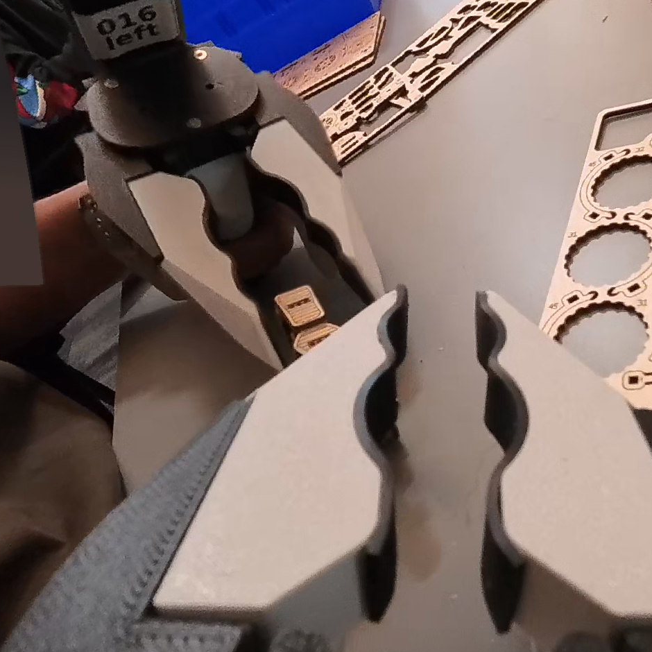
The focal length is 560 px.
### I'm trying to tell which is farther from the camera, the spot at pixel column 488, row 217 or the spot at pixel column 388, row 237.
the spot at pixel column 388, row 237

### I'm trying to tell which is farther from the camera, the spot at pixel column 250, row 47 or the spot at pixel column 564, row 249.
the spot at pixel column 250, row 47

### I'm trying to tell which is farther from the camera, the spot at pixel column 333, row 63 or the spot at pixel column 438, row 327.
the spot at pixel column 333, row 63

### What's the distance to the spot at pixel column 607, row 544 from the camera position? Report lengths in inches.
2.5 in

### how far between the spot at pixel column 333, row 63 and the spot at pixel column 564, row 249
Report lengths in inches.
14.8 in

### How far does the spot at pixel column 250, row 47 sit from the spot at pixel column 438, row 327? Report lengths in inches.
18.3 in

